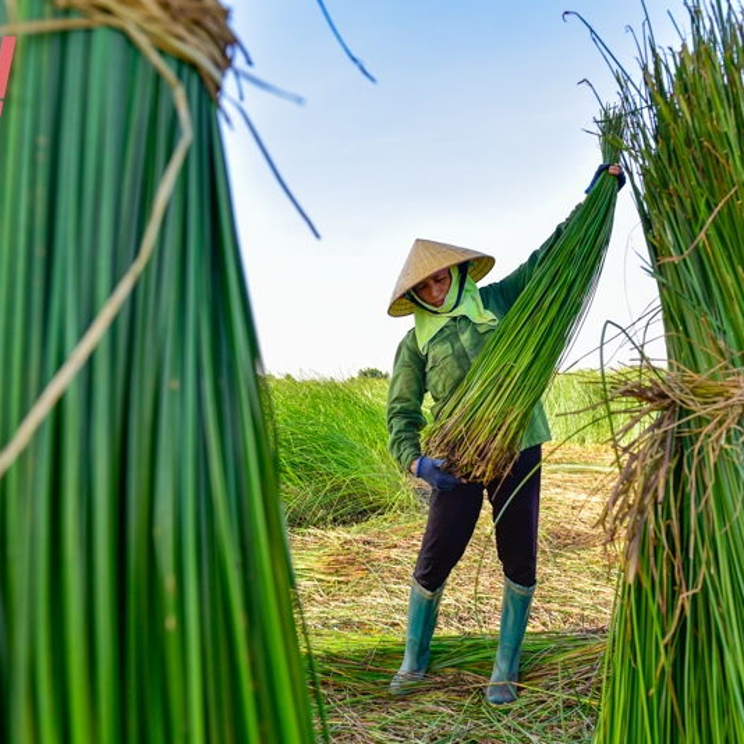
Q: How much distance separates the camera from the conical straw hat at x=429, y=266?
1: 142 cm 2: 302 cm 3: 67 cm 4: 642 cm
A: 2
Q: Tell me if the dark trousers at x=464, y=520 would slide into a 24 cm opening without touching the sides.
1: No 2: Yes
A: 1
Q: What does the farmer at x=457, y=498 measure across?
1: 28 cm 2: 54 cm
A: 2
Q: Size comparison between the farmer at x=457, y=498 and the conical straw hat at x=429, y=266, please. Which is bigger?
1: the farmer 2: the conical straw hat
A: 1
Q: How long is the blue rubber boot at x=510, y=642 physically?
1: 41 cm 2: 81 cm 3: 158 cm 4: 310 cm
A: 1
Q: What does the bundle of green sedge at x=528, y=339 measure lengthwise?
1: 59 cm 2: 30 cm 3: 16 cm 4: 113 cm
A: 4
